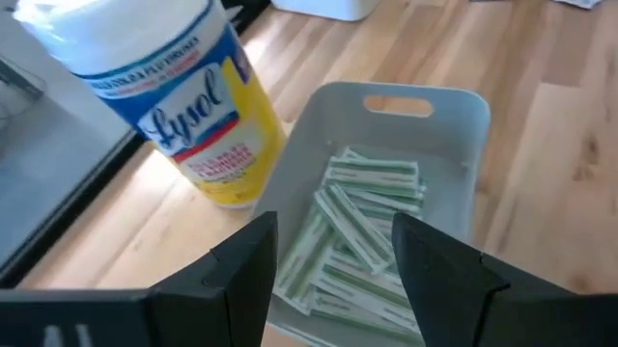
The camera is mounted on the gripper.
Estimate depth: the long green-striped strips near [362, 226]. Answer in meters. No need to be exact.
0.26 meters
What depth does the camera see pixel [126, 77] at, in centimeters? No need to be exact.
18 centimeters
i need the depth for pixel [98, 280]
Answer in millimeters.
319 millimeters
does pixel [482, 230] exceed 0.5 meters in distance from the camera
No
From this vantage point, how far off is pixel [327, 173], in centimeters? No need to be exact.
30 centimeters
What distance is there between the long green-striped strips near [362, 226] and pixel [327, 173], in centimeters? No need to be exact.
7 centimeters
